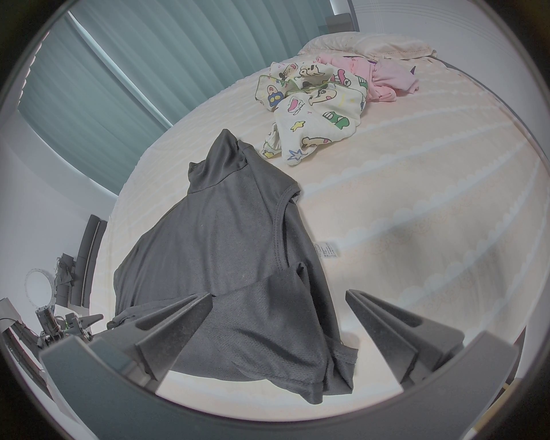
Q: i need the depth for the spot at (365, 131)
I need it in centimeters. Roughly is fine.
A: About 19 cm from the camera.
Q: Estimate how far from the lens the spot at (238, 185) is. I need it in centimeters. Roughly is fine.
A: Looks like 23 cm.
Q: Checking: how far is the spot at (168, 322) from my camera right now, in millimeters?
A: Roughly 50 mm from the viewpoint.
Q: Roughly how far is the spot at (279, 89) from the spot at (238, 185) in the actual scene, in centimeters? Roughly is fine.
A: ~22 cm
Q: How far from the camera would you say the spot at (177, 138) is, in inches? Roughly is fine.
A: Close to 24 in.
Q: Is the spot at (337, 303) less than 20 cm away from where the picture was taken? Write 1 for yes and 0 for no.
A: 1
